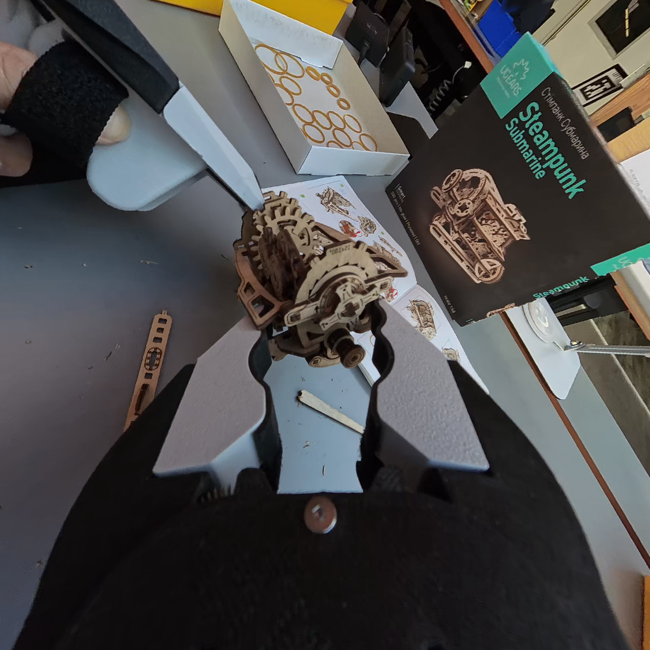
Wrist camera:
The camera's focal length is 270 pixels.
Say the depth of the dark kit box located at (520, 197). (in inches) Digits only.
9.7
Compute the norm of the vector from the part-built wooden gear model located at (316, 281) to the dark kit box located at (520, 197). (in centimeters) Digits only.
24.5
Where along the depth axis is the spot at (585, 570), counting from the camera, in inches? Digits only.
1.8
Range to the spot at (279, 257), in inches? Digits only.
5.0
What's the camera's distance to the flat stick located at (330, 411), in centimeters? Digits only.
20.2
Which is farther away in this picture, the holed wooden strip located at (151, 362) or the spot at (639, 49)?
spot at (639, 49)
